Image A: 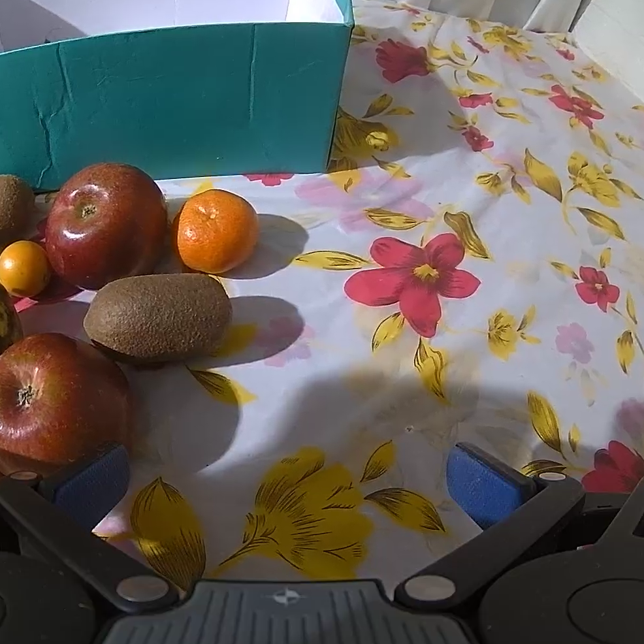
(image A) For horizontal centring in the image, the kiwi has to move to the right.
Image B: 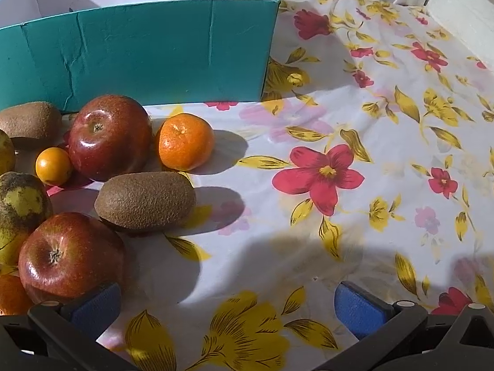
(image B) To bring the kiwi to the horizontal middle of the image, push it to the right.
